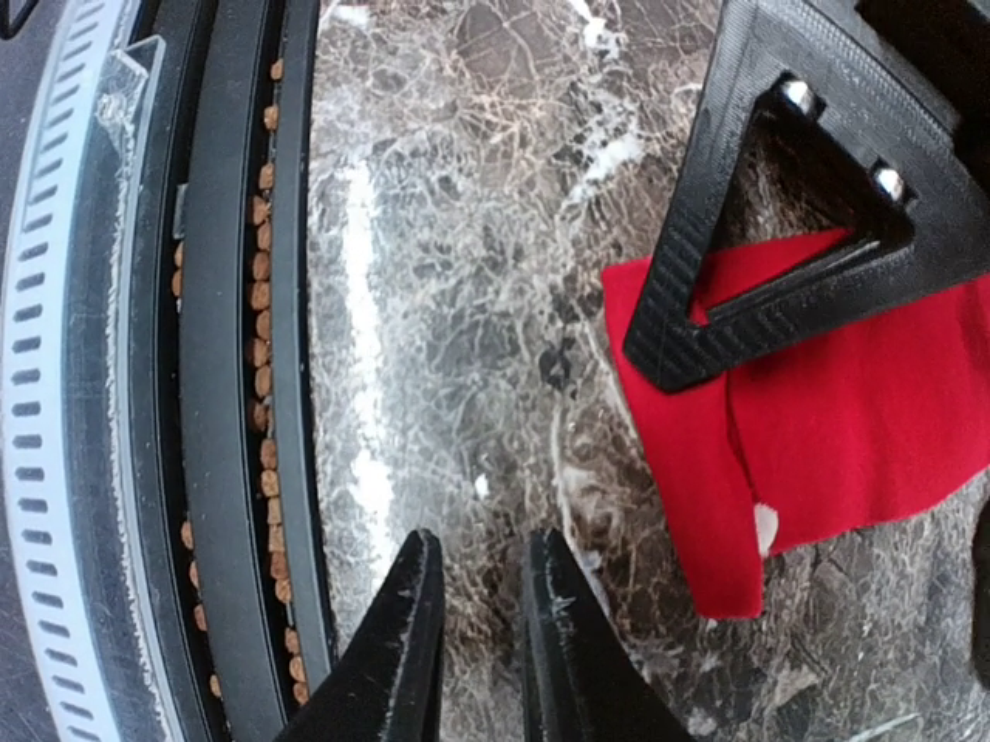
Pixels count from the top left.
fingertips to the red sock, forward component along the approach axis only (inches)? 1.4 inches
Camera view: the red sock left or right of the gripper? Right
